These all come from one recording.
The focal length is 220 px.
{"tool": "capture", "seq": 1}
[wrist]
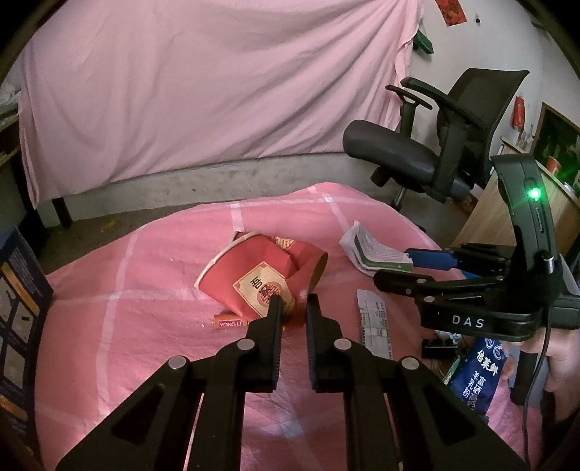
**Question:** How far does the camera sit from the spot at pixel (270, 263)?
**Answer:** 13.8 centimeters

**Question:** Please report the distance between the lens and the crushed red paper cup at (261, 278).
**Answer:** 13.0 centimeters

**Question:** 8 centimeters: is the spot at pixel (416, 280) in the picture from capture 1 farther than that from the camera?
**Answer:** Yes

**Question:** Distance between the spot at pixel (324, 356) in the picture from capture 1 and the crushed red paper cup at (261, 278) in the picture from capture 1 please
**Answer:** 6.8 centimeters

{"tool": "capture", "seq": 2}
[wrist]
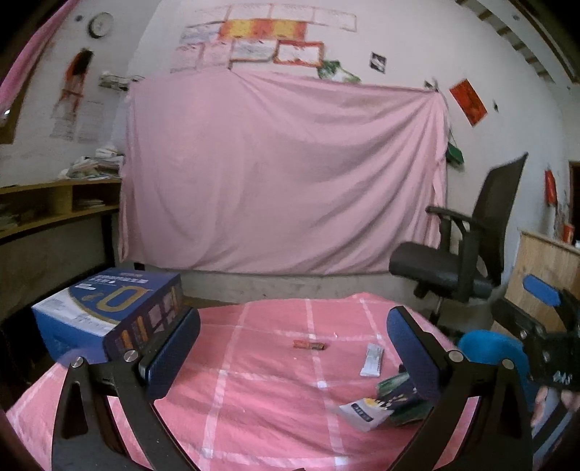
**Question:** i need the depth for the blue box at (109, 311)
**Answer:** 15.3 centimeters

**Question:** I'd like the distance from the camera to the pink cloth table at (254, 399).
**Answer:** 17.3 centimeters

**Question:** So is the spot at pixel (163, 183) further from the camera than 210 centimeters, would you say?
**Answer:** No

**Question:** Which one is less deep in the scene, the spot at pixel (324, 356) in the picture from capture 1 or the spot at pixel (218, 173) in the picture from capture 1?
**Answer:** The spot at pixel (324, 356) in the picture from capture 1

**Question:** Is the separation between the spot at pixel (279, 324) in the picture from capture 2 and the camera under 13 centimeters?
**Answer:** No

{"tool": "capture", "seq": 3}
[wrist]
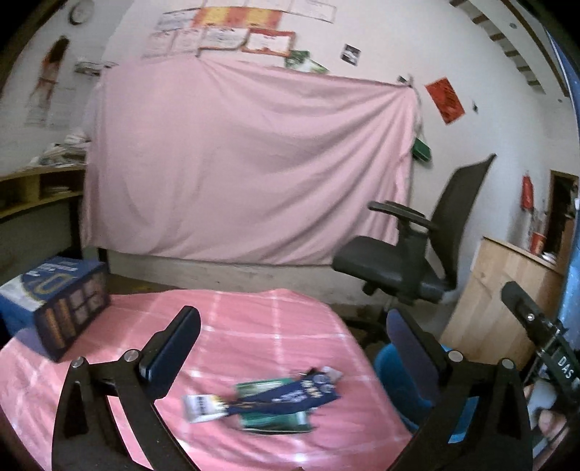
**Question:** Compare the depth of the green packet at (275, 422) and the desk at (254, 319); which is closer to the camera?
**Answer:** The green packet

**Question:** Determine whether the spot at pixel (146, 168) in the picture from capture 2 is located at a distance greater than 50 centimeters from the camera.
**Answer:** Yes

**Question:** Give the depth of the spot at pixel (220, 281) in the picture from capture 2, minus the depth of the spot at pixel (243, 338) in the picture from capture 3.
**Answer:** 93.7 centimeters

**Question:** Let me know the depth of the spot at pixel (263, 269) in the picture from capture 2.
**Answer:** 119.1 centimeters

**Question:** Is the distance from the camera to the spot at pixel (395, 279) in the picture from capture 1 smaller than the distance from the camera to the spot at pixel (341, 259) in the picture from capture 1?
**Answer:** Yes

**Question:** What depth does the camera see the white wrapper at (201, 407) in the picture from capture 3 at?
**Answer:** 14.9 centimeters

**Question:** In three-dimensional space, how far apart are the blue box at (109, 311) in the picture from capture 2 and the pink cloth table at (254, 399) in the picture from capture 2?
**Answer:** 16.3 centimeters

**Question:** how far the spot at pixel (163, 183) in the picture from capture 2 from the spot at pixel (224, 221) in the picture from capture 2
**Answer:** 42.0 centimeters

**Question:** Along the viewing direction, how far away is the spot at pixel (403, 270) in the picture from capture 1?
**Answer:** 17.6 centimeters

